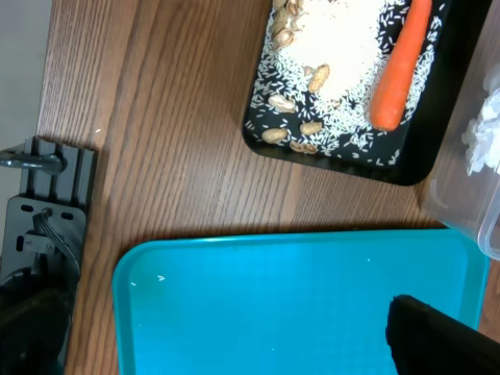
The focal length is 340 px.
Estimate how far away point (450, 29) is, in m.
0.323
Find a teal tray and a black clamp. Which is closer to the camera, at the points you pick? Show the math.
Teal tray: at (290, 302), depth ≈ 38.1 cm
Black clamp: at (50, 198), depth ≈ 30.6 cm
Depths: 30.6 < 38.1
Closer to the camera: black clamp
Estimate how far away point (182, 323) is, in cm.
37.3
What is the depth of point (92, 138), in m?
0.320
